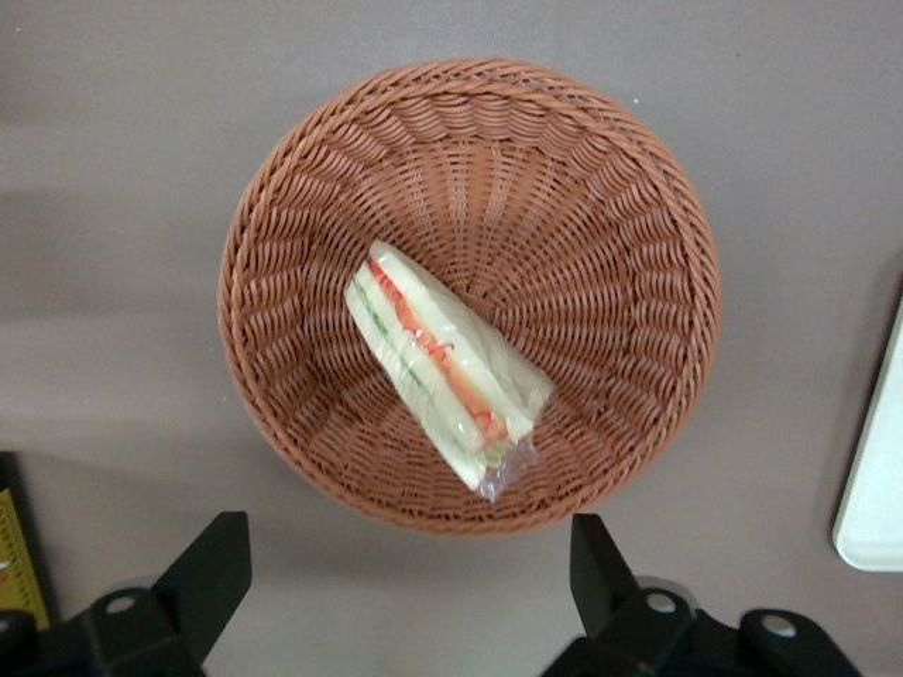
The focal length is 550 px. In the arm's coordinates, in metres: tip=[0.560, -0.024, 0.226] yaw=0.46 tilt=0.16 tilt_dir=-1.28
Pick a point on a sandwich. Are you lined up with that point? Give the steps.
Sandwich: pixel (443, 366)
Going straight down, the gripper lands at: (437, 367)
Error right in the image ≈ 0.004 m
Error up in the image ≈ 0.000 m
Image right, in the arm's axes = (cos(yaw), sin(yaw)) = (cos(0.46), sin(0.46)) = (0.896, 0.444)
Image up, in the arm's axes = (-sin(yaw), cos(yaw)) = (-0.444, 0.896)
Move = error right · image right + error up · image up = 0.004 · (0.896, 0.444) + 0.000 · (-0.444, 0.896) = (0.004, 0.002) m
Goal = tip + move = (0.560, -0.024) + (0.004, 0.002) = (0.564, -0.022) m
Distance to move = √(0.004² + 0.002²) = 0.004 m
Lined up (within 0.02 m)? 0.004 < 0.02, so yes
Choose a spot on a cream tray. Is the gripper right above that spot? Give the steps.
Cream tray: pixel (874, 492)
Going straight down, the gripper lands at: (437, 367)
Error right in the image ≈ 0.329 m
Error up in the image ≈ -0.141 m
Image right, in the arm's axes = (cos(yaw), sin(yaw)) = (cos(0.46), sin(0.46)) = (0.896, 0.444)
Image up, in the arm's axes = (-sin(yaw), cos(yaw)) = (-0.444, 0.896)
Move = error right · image right + error up · image up = 0.329 · (0.896, 0.444) + (-0.141) · (-0.444, 0.896) = (0.357, 0.020) m
Goal = tip + move = (0.560, -0.024) + (0.357, 0.020) = (0.917, -0.004) m
Distance to move = √(0.357² + 0.020²) = 0.358 m
Lined up (within 0.02 m)? 0.358 ≥ 0.02, so no
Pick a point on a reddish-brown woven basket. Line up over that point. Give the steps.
Reddish-brown woven basket: pixel (281, 212)
Going straight down, the gripper lands at: (437, 367)
Error right in the image ≈ -0.090 m
Error up in the image ≈ 0.075 m
Image right, in the arm's axes = (cos(yaw), sin(yaw)) = (cos(0.46), sin(0.46)) = (0.896, 0.444)
Image up, in the arm's axes = (-sin(yaw), cos(yaw)) = (-0.444, 0.896)
Move = error right · image right + error up · image up = -0.090 · (0.896, 0.444) + 0.075 · (-0.444, 0.896) = (-0.114, 0.027) m
Goal = tip + move = (0.560, -0.024) + (-0.114, 0.027) = (0.446, 0.003) m
Distance to move = √((-0.114)² + 0.027²) = 0.117 m
Lined up already (within 0.02 m)? 0.117 ≥ 0.02, so no
